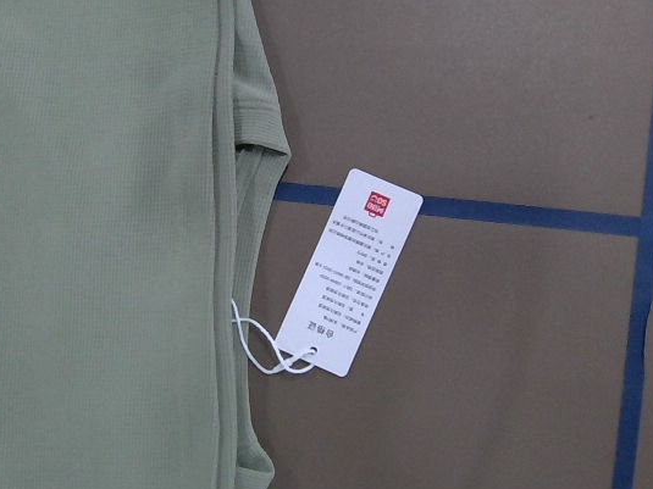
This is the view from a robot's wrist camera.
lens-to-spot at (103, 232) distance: 29.5 cm
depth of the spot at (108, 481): 28.7 cm
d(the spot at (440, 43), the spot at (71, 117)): 19.5 cm
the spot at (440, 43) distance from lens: 28.6 cm
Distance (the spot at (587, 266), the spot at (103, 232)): 24.5 cm
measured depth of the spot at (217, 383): 27.9 cm
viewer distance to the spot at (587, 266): 27.5 cm
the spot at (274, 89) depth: 28.8 cm
